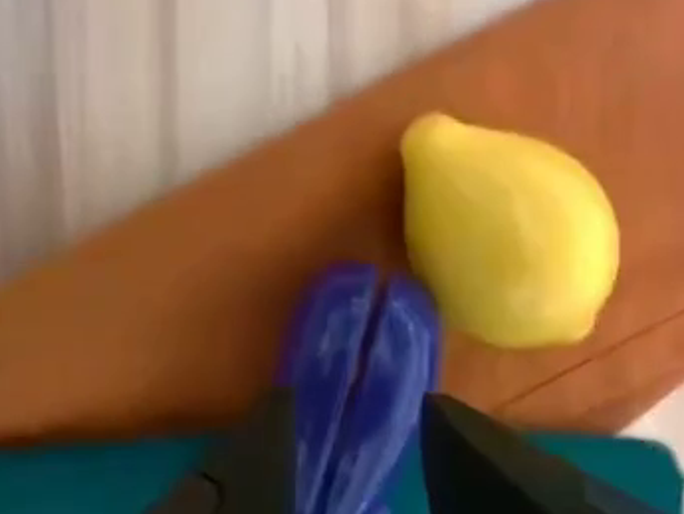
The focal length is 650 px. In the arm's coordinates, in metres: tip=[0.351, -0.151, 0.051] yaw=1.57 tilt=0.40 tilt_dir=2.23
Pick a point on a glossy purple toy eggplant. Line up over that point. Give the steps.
Glossy purple toy eggplant: at (359, 366)
Spot straight below the gripper: (311, 392)
Error right in the picture ~ 0.010 m
Error up in the picture ~ 0.005 m
Picture right, in the arm's axes = (cos(yaw), sin(yaw)) = (cos(1.57), sin(1.57)) = (0.001, 1.000)
Picture up, in the arm's axes = (-sin(yaw), cos(yaw)) = (-1.000, 0.001)
Move = error right * picture right + error up * picture up = 0.010 * (0.001, 1.000) + 0.005 * (-1.000, 0.001) = (-0.005, 0.010) m
New position = tip + move = (0.351, -0.151) + (-0.005, 0.010) = (0.346, -0.141) m
Distance to move = sqrt((-0.005)**2 + 0.010**2) = 0.011 m
Lined up already (within 0.02 m)? 0.011 < 0.02, so yes
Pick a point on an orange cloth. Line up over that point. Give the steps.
Orange cloth: at (117, 346)
Spot straight below the gripper: (311, 392)
Error right in the picture ~ -0.036 m
Error up in the picture ~ 0.008 m
Picture right, in the arm's axes = (cos(yaw), sin(yaw)) = (cos(1.57), sin(1.57)) = (0.001, 1.000)
Picture up, in the arm's axes = (-sin(yaw), cos(yaw)) = (-1.000, 0.001)
Move = error right * picture right + error up * picture up = -0.036 * (0.001, 1.000) + 0.008 * (-1.000, 0.001) = (-0.008, -0.036) m
New position = tip + move = (0.351, -0.151) + (-0.008, -0.036) = (0.343, -0.187) m
Distance to move = sqrt((-0.008)**2 + (-0.036)**2) = 0.037 m
Lined up already (within 0.02 m)? 0.037 >= 0.02, so no
